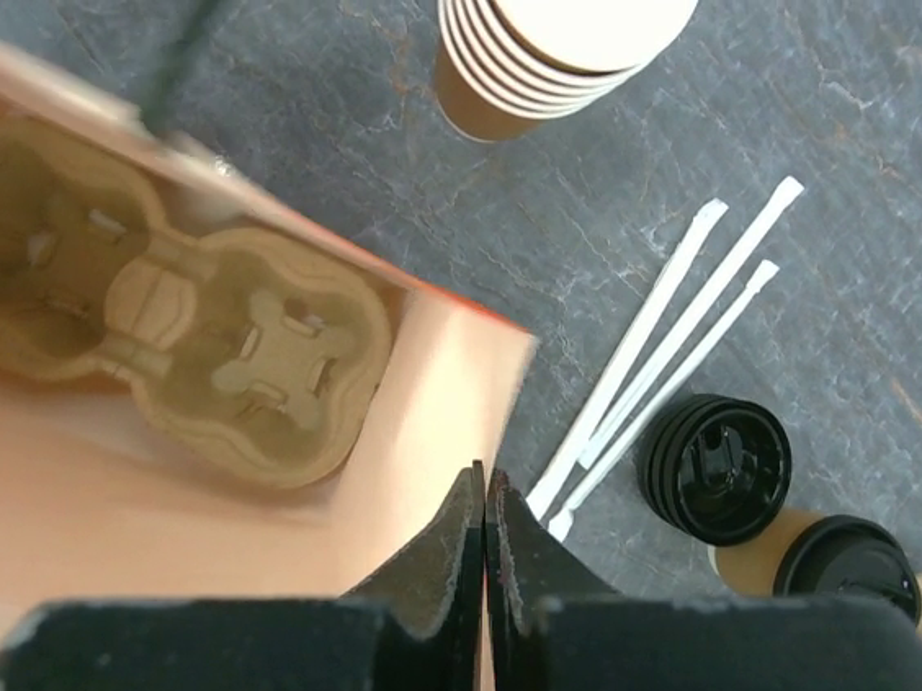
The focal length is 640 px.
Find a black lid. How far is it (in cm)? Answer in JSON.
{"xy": [844, 554], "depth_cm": 35.1}
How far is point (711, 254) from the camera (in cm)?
42.5
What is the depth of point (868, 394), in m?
0.474
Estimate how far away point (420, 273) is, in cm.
37.5
